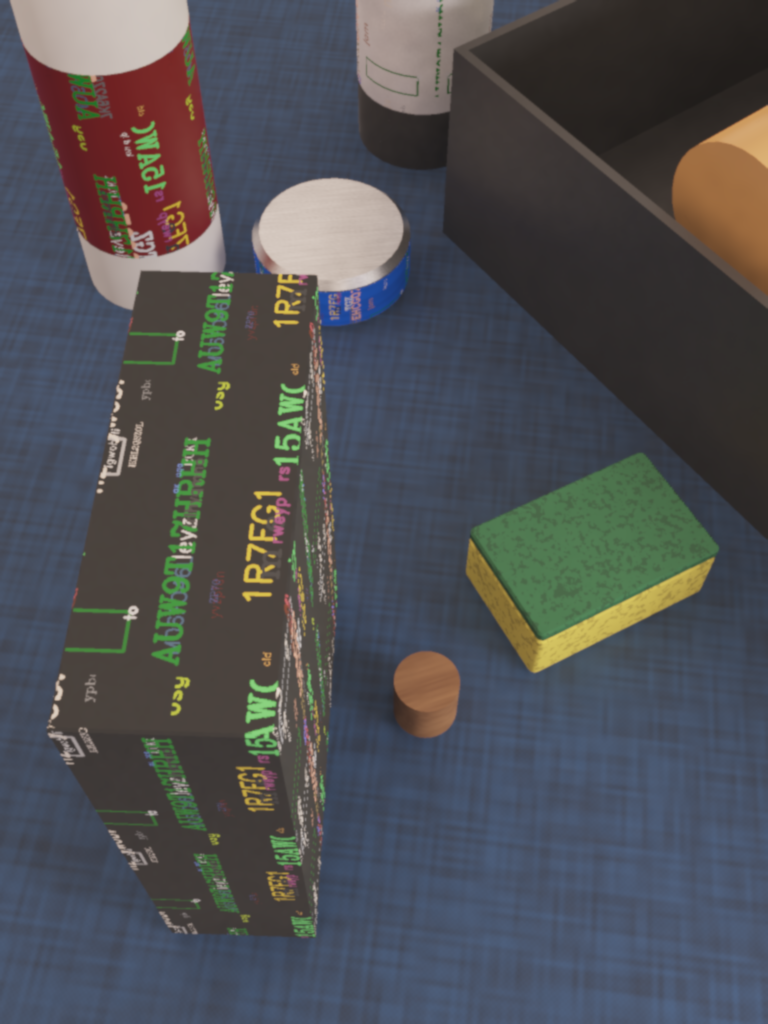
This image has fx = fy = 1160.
Nearer to camera: the can at [337, 246], or the sponge at [588, 560]? Answer in JSON.
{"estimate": "sponge"}
Quick one: is the sponge at [588, 560] under 50 mm wide? Answer in JSON.
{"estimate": false}
Would you mind estimating how wide the cylinder at [426, 694] is (mm)? Answer in JSON.
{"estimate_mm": 26}
The sponge at [588, 560] — how long is it (mm)? Answer in JSON.
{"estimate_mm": 100}
Give an estimate of the overall length of the cylinder at [426, 694]. In mm, please. Answer in JSON.
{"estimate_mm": 38}
